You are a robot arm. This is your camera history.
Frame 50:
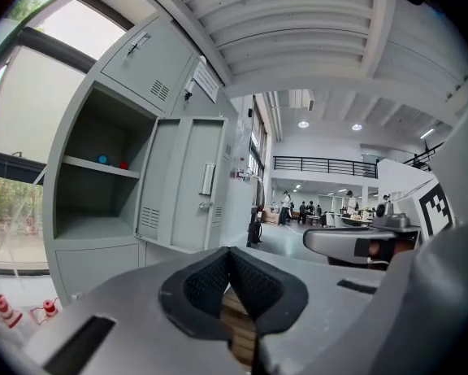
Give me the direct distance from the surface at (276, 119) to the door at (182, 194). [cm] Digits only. 617.3
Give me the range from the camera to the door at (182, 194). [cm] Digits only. 34.3
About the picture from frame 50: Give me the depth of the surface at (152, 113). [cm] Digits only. 33.4
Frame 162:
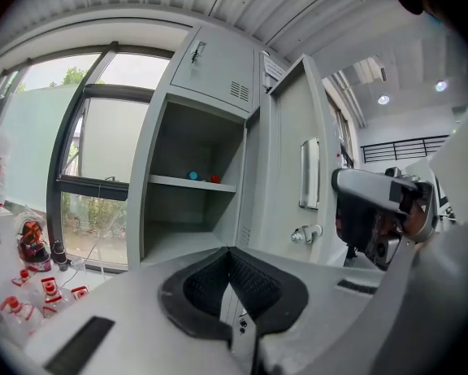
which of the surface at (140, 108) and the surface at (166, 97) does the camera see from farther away surface at (140, 108)
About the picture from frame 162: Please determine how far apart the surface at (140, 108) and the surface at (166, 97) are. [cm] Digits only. 95.8
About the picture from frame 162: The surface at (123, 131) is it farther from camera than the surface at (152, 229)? yes
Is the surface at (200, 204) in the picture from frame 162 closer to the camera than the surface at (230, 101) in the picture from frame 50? yes
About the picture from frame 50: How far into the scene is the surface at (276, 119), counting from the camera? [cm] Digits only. 516.8
